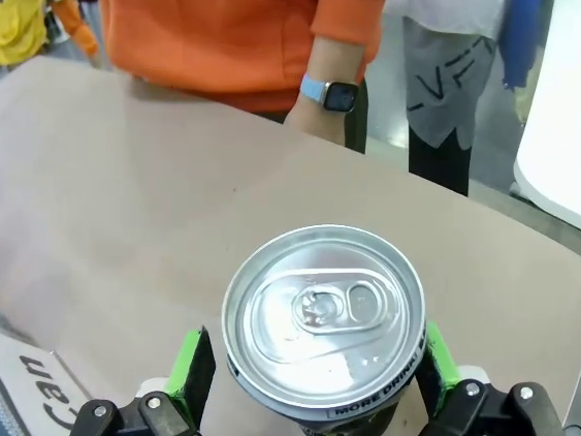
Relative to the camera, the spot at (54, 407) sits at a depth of 0.160 m.
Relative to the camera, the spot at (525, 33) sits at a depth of 0.601 m.
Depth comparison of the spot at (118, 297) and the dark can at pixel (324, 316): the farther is the spot at (118, 297).
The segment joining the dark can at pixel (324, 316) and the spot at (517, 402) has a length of 0.062 m.
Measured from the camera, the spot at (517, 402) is 0.082 m away.
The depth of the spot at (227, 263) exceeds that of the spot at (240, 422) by 0.075 m.
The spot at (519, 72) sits 0.676 m from the camera.
